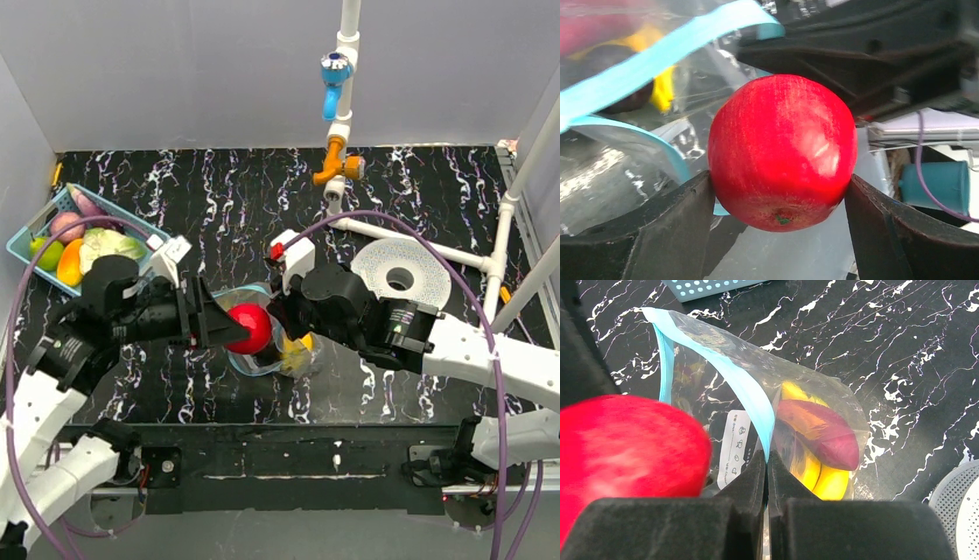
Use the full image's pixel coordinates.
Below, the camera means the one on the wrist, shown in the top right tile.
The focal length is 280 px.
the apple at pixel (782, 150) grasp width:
6.7 cm
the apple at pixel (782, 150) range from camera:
11.2 cm
